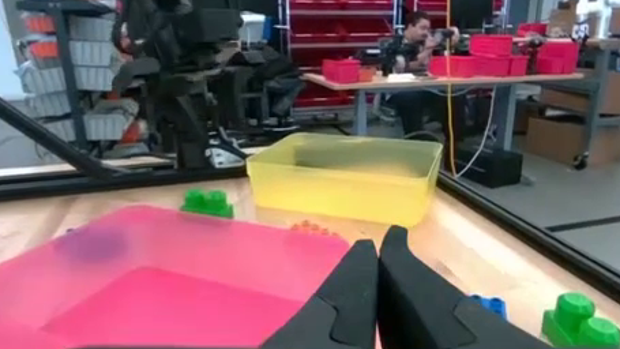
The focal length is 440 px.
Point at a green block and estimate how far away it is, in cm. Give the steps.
Pixel: (574, 329)
Edge pixels: (543, 319), (611, 322)
Span in the image = sqrt((611 - 543)^2 + (322 - 319)^2) = 68 px
True span ≈ 5.1 cm
Distance = focal length * true span / span in the image = 440 * 5.1 / 68 = 33.0 cm
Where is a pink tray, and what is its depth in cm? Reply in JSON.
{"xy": [165, 278], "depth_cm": 44.7}
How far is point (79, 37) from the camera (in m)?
2.676
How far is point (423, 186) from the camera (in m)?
0.528
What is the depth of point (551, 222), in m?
2.574
